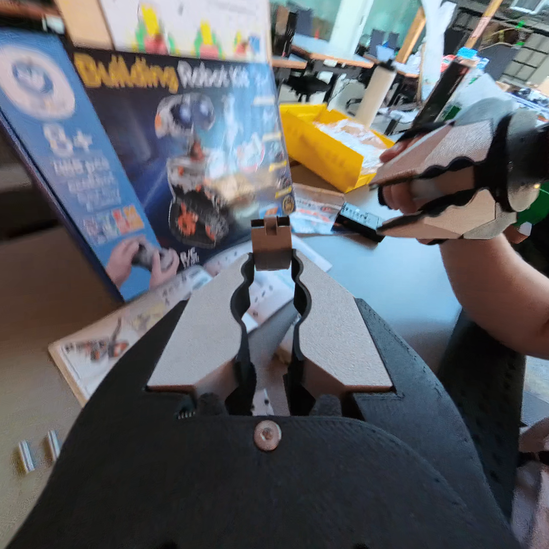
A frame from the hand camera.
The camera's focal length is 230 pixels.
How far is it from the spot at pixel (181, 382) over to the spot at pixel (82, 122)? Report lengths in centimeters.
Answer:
25.6
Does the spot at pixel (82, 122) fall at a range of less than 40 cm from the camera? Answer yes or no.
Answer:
Yes.
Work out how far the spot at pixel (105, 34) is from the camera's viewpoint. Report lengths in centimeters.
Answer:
25.2
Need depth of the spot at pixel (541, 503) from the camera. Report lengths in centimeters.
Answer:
23.0
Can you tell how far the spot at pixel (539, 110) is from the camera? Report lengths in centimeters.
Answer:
258.0
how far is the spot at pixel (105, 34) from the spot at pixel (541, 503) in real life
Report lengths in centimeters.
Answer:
66.7
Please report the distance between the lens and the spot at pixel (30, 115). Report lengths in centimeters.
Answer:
18.0
